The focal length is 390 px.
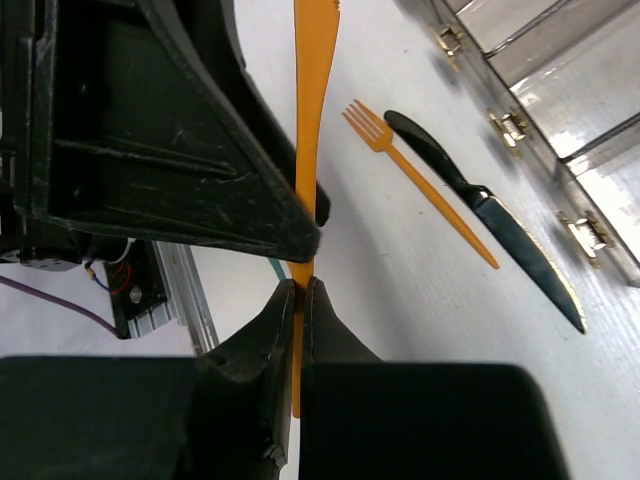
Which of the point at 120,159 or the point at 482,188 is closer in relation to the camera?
the point at 120,159

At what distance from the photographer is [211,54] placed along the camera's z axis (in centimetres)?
15.9

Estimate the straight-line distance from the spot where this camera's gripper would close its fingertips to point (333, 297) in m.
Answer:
0.201

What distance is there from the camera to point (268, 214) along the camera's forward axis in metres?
0.123

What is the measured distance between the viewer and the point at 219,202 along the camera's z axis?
122 millimetres

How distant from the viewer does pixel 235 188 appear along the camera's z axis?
121mm

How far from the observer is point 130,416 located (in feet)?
0.100

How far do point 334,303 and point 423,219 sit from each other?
0.347 ft

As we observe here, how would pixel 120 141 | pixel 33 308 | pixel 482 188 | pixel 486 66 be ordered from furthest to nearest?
pixel 33 308 → pixel 482 188 → pixel 486 66 → pixel 120 141

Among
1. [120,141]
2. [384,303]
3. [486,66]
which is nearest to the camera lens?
[120,141]

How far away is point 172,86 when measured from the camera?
0.113 meters

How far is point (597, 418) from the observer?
0.809ft

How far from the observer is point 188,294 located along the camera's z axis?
44.3cm

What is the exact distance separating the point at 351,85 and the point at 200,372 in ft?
1.168

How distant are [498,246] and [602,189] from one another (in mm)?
73

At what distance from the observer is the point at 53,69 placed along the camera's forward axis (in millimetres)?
101

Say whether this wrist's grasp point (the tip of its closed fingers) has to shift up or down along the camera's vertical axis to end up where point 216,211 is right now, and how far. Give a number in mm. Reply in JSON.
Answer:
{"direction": "up", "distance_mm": 27}

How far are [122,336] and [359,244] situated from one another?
13.32 inches

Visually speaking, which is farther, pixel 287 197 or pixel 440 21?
pixel 440 21

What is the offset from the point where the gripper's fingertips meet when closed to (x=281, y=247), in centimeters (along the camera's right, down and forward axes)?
(-0.6, -1.6, -2.3)

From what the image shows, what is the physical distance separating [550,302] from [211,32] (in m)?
0.259

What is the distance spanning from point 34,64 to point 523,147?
283mm

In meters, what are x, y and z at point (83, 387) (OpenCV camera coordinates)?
(-0.020, 0.012, 0.032)

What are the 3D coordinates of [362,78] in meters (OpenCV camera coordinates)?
(0.038, -0.149, 0.348)

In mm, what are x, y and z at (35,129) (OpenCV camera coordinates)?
(-78, -32, 106)

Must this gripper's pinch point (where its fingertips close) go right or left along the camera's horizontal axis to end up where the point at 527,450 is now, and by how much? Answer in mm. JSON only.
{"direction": "right", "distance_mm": 22}

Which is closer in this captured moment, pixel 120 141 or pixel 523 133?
pixel 120 141
